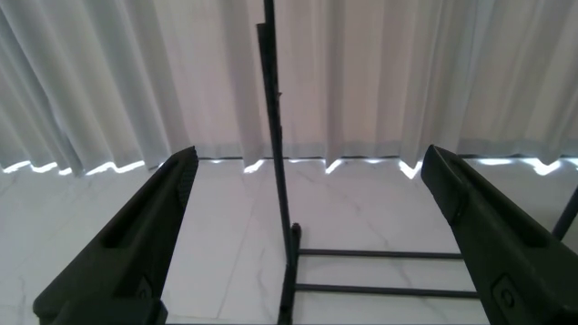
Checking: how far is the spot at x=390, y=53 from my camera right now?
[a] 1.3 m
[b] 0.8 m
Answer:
[a]
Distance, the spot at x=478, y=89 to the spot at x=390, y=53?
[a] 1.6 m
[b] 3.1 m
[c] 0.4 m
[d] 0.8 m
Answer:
[c]
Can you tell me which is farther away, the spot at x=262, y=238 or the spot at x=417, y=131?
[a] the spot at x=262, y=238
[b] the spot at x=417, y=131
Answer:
[b]
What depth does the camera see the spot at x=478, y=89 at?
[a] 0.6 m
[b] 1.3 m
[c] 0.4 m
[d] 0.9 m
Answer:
[b]
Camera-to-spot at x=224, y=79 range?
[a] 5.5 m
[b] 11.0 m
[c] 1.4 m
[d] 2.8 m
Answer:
[c]
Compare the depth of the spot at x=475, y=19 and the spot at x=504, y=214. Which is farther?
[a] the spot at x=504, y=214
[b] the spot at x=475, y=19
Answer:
[b]
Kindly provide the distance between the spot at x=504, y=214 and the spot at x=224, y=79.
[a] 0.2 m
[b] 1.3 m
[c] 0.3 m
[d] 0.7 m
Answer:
[b]
